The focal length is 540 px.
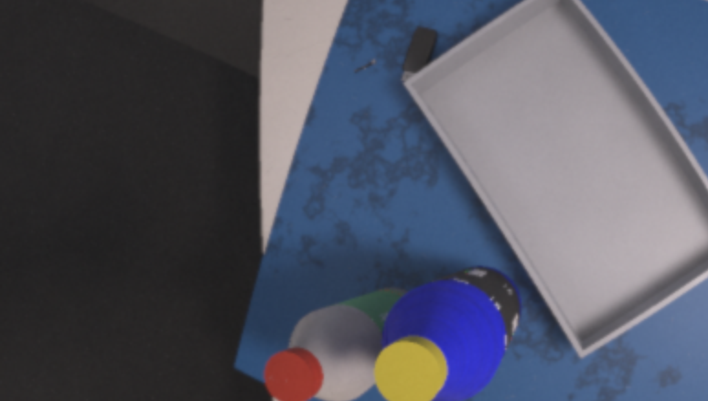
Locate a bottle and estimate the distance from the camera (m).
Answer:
(452, 332), 0.248 m

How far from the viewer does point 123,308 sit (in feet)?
1.99

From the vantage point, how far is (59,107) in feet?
1.75

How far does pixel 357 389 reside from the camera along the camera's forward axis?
12.24 inches

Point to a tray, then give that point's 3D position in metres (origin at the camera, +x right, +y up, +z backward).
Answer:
(577, 165), at (0.173, 0.030, -0.395)

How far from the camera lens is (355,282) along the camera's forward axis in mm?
461

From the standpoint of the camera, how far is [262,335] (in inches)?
19.46

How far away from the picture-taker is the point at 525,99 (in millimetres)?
413

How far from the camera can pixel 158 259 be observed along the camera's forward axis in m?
0.68

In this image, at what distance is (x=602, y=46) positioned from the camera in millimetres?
376

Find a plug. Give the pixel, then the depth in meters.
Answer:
[419, 52], 0.440 meters
